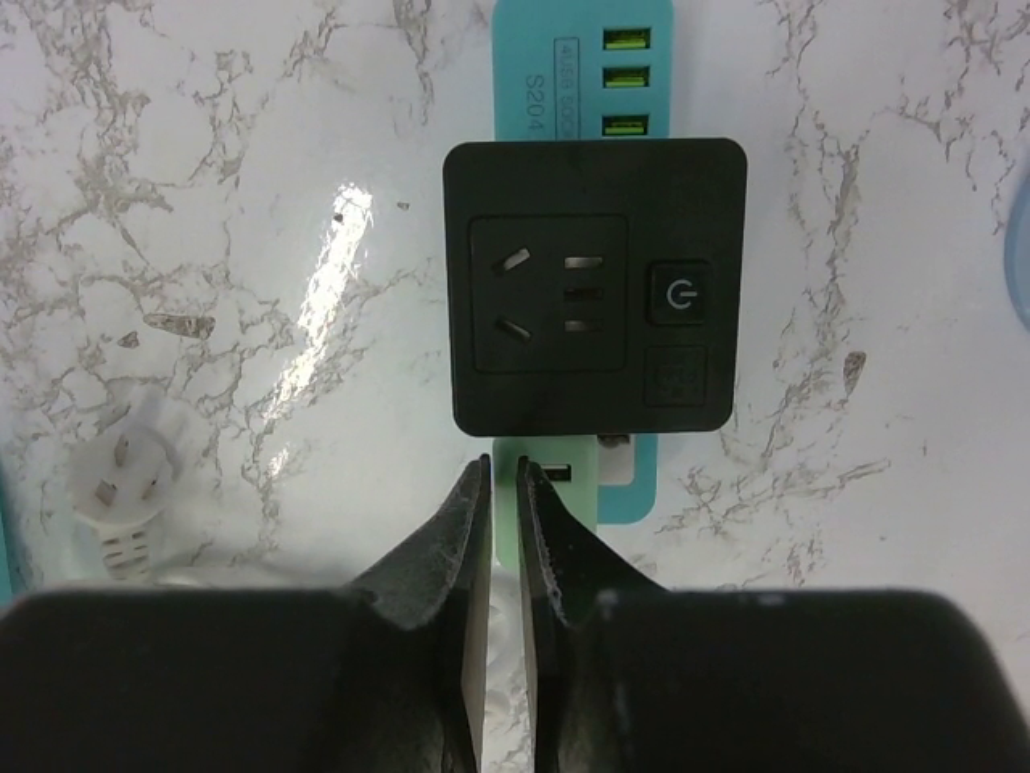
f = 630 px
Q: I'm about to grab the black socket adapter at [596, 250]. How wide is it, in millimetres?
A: 57 millimetres.
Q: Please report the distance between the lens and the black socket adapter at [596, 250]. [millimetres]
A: 123 millimetres.
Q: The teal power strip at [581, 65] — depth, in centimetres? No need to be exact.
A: 17 centimetres.
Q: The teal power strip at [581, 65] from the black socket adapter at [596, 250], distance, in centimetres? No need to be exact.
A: 8 centimetres.
